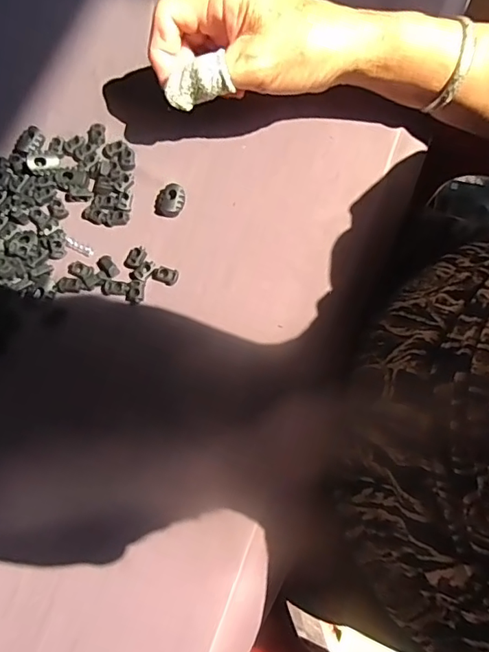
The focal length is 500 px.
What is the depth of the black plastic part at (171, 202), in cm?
35.2
